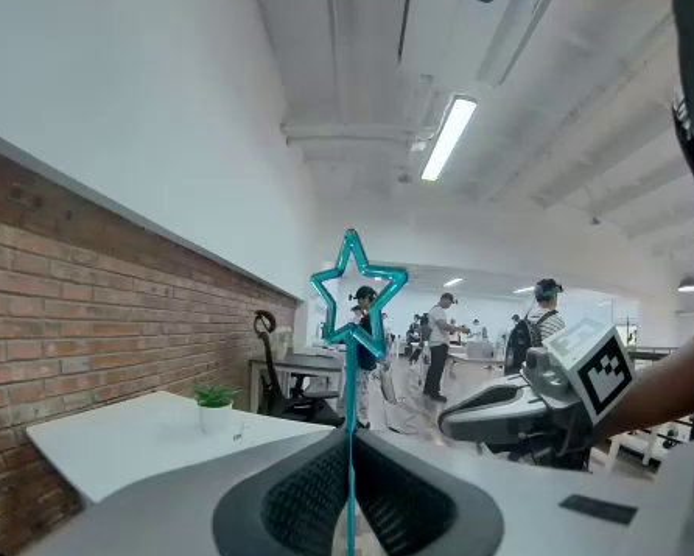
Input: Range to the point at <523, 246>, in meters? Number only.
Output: 3.690
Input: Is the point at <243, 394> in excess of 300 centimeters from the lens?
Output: No
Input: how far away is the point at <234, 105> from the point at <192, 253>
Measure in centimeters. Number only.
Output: 89.8
